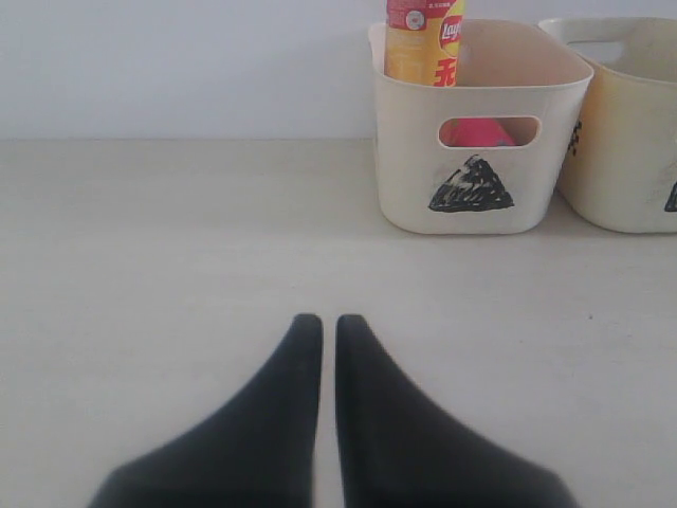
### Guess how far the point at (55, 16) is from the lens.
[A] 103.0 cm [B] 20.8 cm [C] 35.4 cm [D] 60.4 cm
D

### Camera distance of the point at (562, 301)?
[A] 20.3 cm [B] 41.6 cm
B

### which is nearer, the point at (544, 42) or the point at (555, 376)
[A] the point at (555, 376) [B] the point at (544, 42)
A

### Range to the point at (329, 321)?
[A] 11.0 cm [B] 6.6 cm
A

